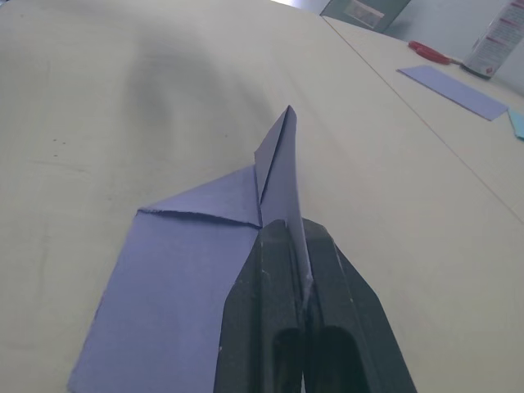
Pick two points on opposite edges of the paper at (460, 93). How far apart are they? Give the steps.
Real size: about 14.6 cm
Opposite edges: (411, 67), (500, 114)
Size in the image = sqrt((500 - 411)^2 + (114 - 67)^2) = 101 px
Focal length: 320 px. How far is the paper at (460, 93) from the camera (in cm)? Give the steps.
Distance = focal length * real size / size in the image = 320 * 14.6 / 101 = 46.3 cm
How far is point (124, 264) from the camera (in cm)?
11.2
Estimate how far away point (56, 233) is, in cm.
11.1
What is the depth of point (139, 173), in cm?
14.4
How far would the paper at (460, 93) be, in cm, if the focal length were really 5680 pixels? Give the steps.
Distance = focal length * real size / size in the image = 5680 * 14.6 / 101 = 821.1 cm
